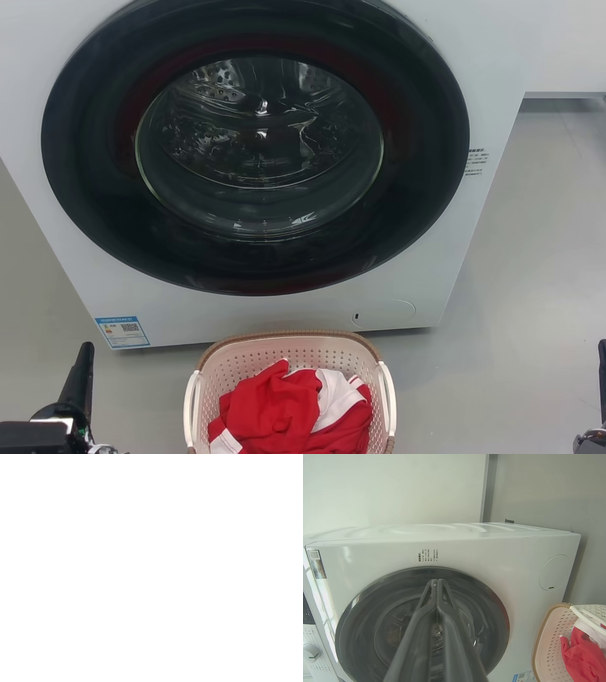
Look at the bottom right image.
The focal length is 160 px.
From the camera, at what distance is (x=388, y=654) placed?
46.1 centimetres

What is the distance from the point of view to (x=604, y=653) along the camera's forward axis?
0.36 m

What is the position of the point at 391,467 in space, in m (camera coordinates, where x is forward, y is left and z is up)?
(0.806, 0.319, 0.511)

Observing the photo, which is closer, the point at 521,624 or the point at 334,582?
the point at 334,582

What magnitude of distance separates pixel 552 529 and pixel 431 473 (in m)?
0.66

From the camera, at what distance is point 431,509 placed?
92.5 cm

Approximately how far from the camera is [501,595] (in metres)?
0.46

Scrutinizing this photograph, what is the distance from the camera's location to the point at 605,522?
417 mm

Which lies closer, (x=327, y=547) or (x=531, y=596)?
(x=327, y=547)

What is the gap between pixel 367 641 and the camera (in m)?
0.41

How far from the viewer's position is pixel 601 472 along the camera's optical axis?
0.42 m

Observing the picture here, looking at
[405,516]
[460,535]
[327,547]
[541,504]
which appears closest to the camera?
[327,547]

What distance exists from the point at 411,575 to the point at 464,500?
736 millimetres

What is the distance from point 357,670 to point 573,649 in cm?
59.6

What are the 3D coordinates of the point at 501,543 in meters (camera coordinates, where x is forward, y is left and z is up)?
(0.413, -0.120, 0.061)

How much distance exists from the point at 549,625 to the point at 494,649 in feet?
0.57

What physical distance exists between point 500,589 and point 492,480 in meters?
0.81

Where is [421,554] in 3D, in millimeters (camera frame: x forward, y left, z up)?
(375, 79, 31)

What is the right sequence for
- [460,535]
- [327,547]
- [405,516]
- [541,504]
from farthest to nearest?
[405,516] → [541,504] → [460,535] → [327,547]

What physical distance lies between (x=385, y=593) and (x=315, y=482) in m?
0.80

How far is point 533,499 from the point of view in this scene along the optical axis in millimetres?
683

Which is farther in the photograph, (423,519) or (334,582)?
(423,519)

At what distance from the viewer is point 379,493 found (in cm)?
83.2
